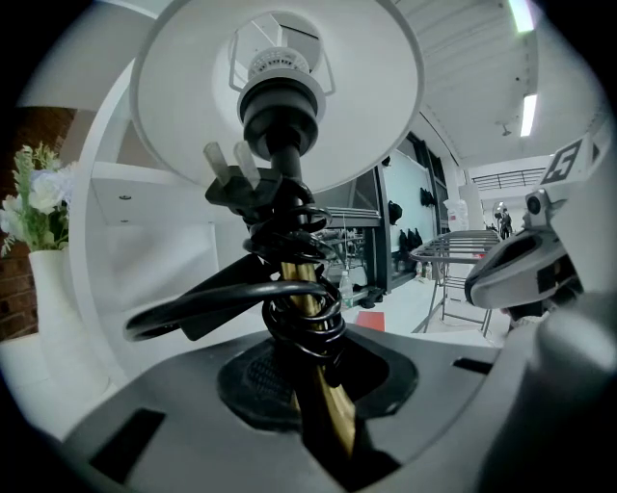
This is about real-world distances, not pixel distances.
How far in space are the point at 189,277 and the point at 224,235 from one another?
191 millimetres

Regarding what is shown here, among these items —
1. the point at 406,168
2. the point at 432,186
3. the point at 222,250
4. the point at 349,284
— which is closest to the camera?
the point at 222,250

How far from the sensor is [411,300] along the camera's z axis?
108.3cm

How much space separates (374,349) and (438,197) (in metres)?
3.021

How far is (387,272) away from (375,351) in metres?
1.319

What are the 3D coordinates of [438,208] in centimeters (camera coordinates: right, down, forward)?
(213.3, -66.9, 192.9)

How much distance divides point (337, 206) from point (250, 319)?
3.925ft

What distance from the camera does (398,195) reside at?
1.453 m

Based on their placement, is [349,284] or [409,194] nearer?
[349,284]

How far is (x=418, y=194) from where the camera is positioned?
1.735 metres

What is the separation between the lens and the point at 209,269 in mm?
385

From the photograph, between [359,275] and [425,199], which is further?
[425,199]

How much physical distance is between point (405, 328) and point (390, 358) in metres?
1.105

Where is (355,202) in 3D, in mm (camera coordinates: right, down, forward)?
(432, -442, 1338)

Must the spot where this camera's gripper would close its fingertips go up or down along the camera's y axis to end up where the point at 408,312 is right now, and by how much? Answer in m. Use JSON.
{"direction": "down", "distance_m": 0.445}

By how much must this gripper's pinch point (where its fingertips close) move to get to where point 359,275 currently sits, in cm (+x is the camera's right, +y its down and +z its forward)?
(46.5, 21.7, 125.5)

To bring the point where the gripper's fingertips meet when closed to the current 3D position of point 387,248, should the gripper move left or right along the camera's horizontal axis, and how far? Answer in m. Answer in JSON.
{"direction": "right", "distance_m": 0.658}

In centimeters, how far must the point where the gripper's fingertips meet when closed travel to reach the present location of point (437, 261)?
63.0

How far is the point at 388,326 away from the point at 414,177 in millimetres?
1991

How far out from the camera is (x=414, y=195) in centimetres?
165.0

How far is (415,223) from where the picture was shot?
64.51 inches

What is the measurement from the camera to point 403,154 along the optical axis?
157.2 centimetres

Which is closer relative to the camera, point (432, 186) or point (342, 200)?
point (342, 200)

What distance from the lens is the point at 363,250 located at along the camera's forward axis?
1.355 metres

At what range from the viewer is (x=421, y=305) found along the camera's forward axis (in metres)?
1.019

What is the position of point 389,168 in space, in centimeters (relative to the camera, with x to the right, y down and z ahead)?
(88.5, -88.7, 138.7)

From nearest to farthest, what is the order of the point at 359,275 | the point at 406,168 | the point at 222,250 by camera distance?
the point at 222,250
the point at 359,275
the point at 406,168
